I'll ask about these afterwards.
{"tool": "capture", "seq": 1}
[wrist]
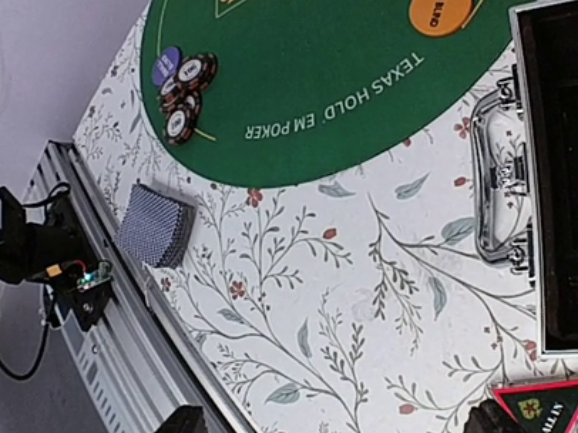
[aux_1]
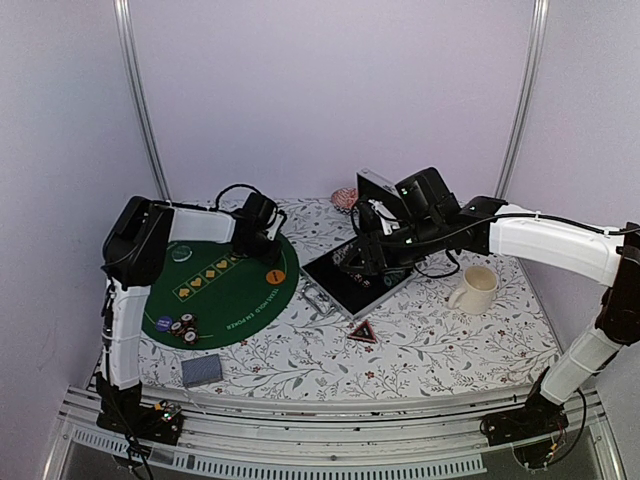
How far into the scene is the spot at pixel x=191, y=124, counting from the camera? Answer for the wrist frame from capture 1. Along the camera's viewing axis, the spot at pixel x=191, y=124 is 454 mm out.
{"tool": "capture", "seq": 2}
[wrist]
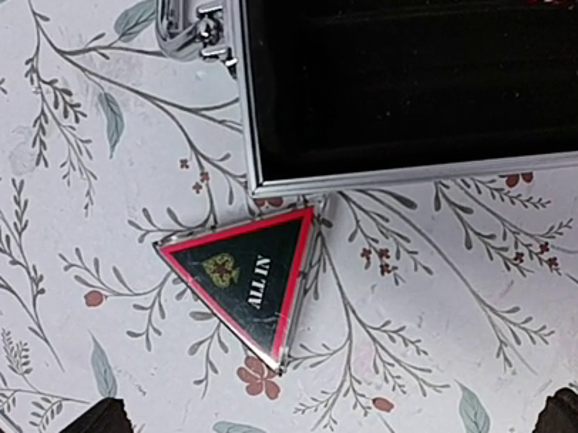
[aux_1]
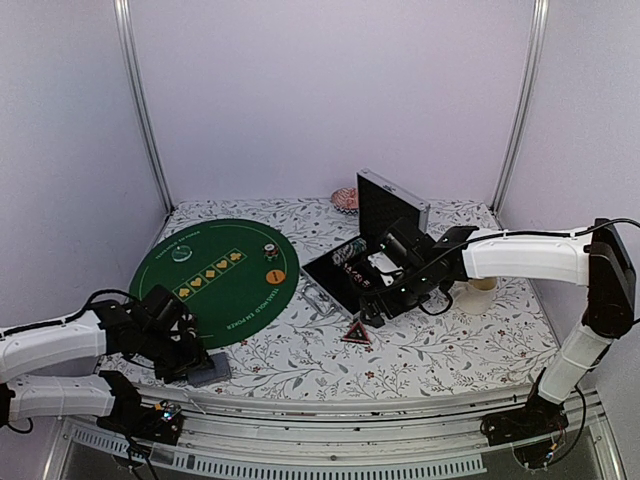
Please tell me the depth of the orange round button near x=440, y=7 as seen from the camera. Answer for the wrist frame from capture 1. From where the picture was taken, the orange round button near x=440, y=7 is about 315 mm away.
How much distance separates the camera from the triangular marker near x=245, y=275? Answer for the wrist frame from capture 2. Measured from the camera, the triangular marker near x=245, y=275 is 169 mm away.
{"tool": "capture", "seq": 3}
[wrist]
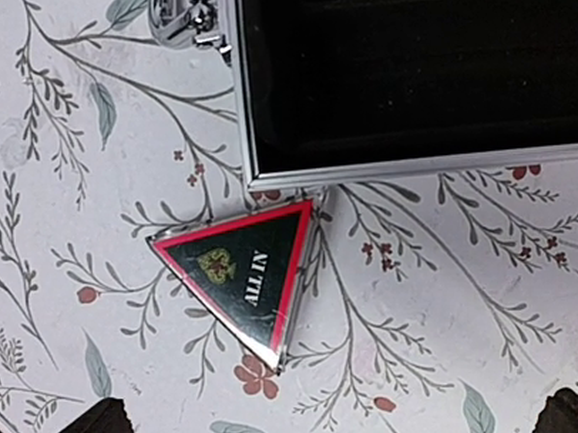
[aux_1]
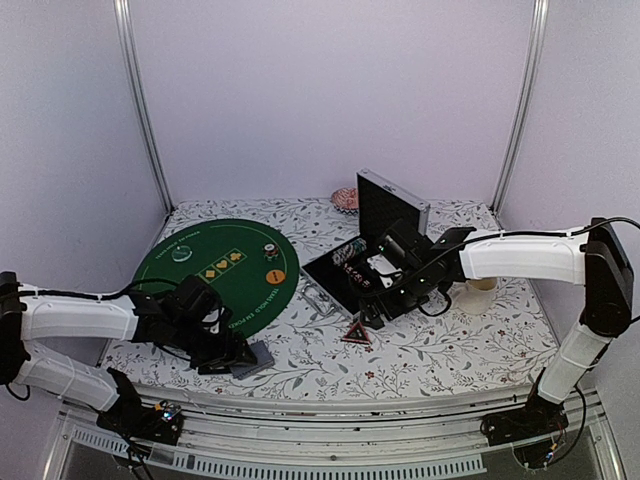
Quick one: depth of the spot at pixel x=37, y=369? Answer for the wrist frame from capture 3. The spot at pixel x=37, y=369 sits 203 mm from the camera.
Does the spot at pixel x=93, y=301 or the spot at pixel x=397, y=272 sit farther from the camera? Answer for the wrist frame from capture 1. Of the spot at pixel x=93, y=301 and the spot at pixel x=397, y=272, the more remote from the camera is the spot at pixel x=93, y=301.
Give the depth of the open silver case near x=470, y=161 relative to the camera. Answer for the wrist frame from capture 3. From the lens, the open silver case near x=470, y=161 is about 122 mm away.
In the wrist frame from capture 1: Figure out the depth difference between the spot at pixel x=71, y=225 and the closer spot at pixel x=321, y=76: The front-to-back separation from the spot at pixel x=321, y=76 back to the spot at pixel x=71, y=225 is 185 mm.
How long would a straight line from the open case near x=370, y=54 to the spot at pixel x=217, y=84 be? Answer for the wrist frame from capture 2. The Euclidean distance from the open case near x=370, y=54 to the spot at pixel x=217, y=84 measures 59 mm.
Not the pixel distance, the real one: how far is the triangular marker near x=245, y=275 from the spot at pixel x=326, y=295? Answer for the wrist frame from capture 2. The segment joining the triangular marker near x=245, y=275 and the spot at pixel x=326, y=295 has a length of 30 mm.
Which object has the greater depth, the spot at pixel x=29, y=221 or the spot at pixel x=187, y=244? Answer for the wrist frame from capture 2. Of the spot at pixel x=29, y=221 and the spot at pixel x=187, y=244, the one farther from the camera is the spot at pixel x=29, y=221.
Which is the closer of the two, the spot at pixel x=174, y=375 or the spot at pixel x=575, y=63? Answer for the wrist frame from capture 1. Between the spot at pixel x=174, y=375 and the spot at pixel x=575, y=63, the lens is nearest to the spot at pixel x=575, y=63.
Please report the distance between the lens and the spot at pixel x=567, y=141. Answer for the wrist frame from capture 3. The scene depth at the spot at pixel x=567, y=141 is 116 mm.
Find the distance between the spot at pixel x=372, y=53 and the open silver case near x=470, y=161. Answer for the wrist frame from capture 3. Taking depth into account, the spot at pixel x=372, y=53 and the open silver case near x=470, y=161 are 51 mm apart.
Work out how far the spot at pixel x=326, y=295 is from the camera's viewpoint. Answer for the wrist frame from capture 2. The spot at pixel x=326, y=295 sits 174 mm from the camera.
